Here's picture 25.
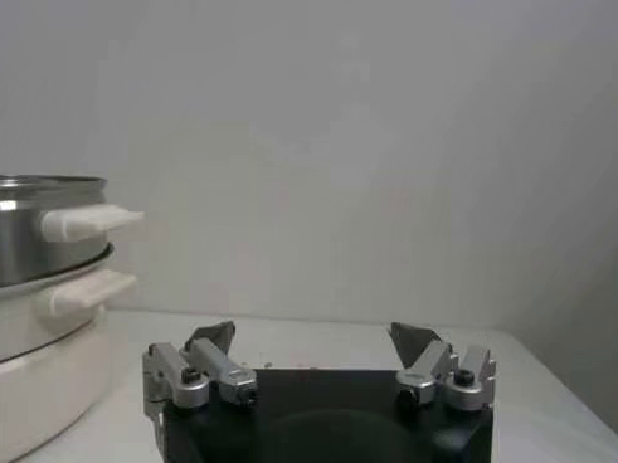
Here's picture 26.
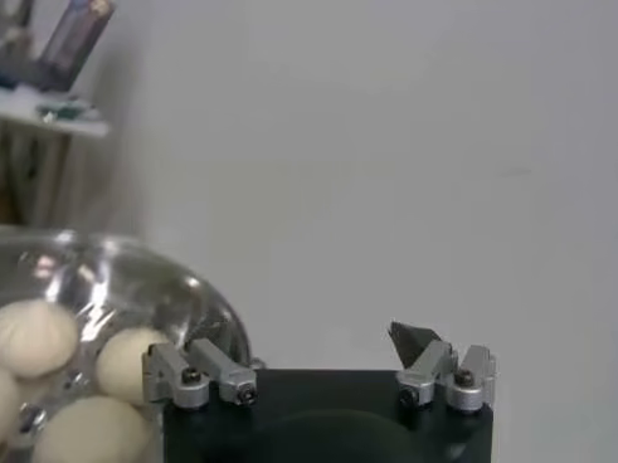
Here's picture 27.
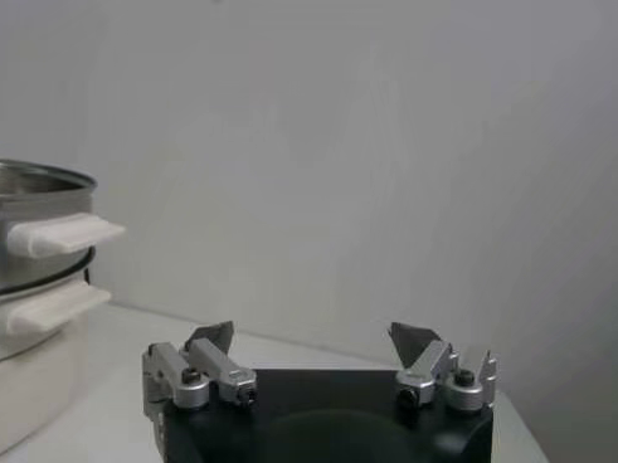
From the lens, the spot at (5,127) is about 633mm away.
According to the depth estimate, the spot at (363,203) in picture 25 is 607mm from the camera.
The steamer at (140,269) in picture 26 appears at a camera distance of 466mm.
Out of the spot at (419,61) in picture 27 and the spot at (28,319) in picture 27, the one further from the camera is the spot at (419,61) in picture 27.
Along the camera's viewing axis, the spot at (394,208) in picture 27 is 565mm out.
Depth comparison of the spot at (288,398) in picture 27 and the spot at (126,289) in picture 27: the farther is the spot at (126,289) in picture 27.
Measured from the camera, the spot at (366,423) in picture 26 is 135mm away.
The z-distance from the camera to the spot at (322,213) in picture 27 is 580mm.
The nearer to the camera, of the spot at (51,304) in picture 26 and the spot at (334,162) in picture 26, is the spot at (51,304) in picture 26.
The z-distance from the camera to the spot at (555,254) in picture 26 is 351mm.
